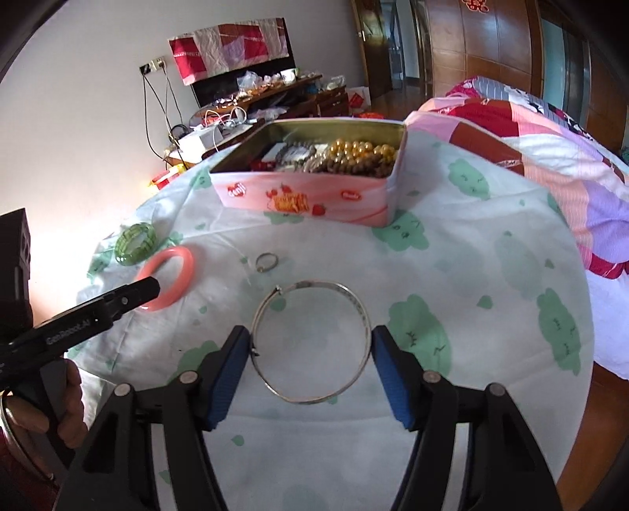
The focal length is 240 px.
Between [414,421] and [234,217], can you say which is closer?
[414,421]

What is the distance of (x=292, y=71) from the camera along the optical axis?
1.197 m

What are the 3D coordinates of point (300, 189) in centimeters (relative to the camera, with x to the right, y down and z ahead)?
(-0.6, -7.1, 21.0)

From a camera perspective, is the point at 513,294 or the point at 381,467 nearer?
the point at 381,467

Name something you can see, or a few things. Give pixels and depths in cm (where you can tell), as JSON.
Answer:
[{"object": "thin silver bangle", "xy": [310, 342]}, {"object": "quilted bed", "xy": [550, 157]}, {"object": "pink tin", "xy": [306, 198], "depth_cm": 21.6}]

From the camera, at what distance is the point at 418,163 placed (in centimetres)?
25.7

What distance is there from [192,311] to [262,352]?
77mm

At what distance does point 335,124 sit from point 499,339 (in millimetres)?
311

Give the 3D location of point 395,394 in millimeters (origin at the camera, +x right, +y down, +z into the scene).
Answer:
(32, 46, 74)

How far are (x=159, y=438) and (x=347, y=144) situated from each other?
0.358 meters

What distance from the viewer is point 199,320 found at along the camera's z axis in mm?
179

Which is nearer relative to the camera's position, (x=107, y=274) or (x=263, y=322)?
(x=263, y=322)

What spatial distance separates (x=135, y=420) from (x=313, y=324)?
12.6 cm

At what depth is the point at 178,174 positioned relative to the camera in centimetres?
115.9

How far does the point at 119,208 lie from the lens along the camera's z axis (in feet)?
3.784

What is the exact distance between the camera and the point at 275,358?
0.491 ft

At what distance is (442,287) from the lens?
15.3 cm

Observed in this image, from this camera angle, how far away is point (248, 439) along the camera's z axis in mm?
116
